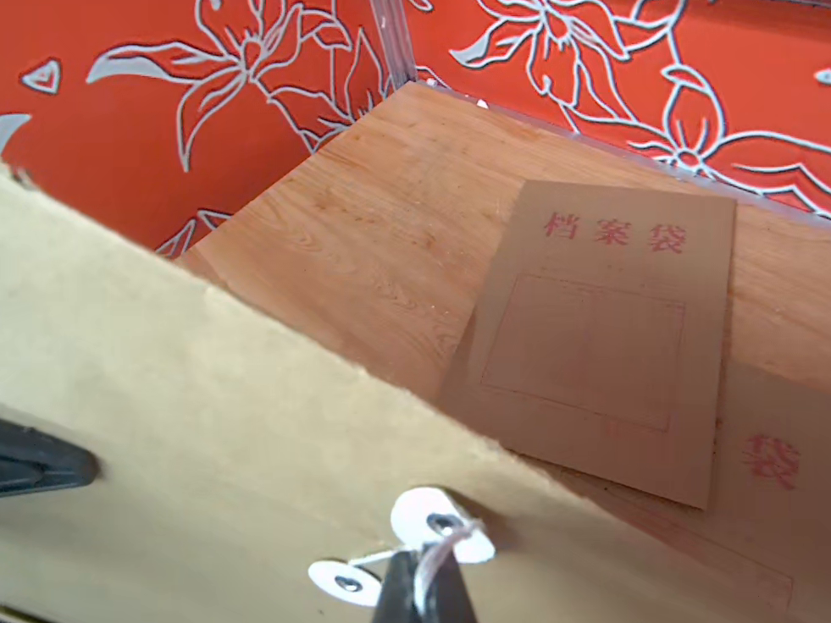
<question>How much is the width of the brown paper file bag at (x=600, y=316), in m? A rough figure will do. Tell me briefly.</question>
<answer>The estimated width of the brown paper file bag at (x=600, y=316) is 0.23 m.</answer>
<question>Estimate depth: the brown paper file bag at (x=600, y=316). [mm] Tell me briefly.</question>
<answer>The camera sees the brown paper file bag at (x=600, y=316) at a depth of 569 mm.</answer>
